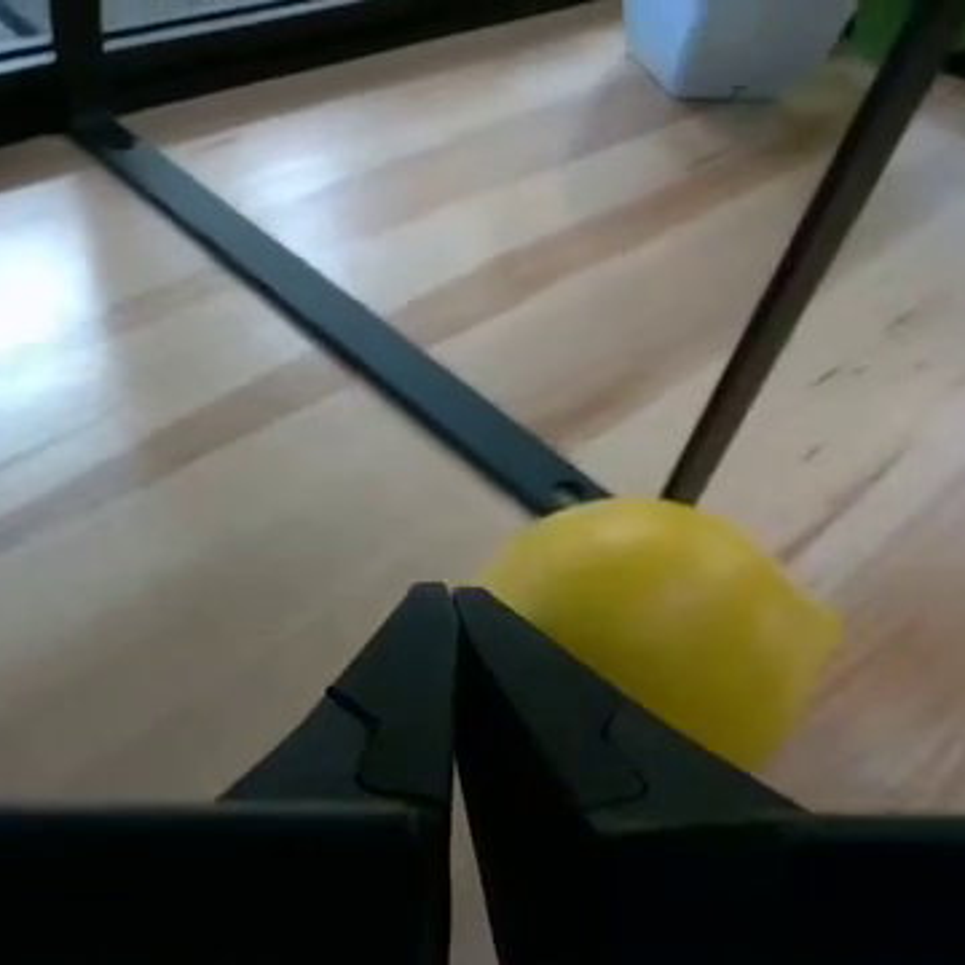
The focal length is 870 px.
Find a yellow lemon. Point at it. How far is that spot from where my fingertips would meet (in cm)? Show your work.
Where the fingertips would meet: at (451, 644), depth ≈ 11.0 cm
Yellow lemon: at (628, 574), depth ≈ 11.1 cm
Ahead = object depth − fingertip depth = 11.1 − 11.0 = 0.1 cm
Right of the fingertips ≈ 2.3 cm
Down from the fingertips ≈ -0.8 cm
Distance = √(ahead² + right² + down²) = √(0.1² + 2.3² + (-0.8)²) = 2.4 cm
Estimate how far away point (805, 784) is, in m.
0.138
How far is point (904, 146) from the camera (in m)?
0.323
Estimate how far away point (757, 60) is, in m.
0.313
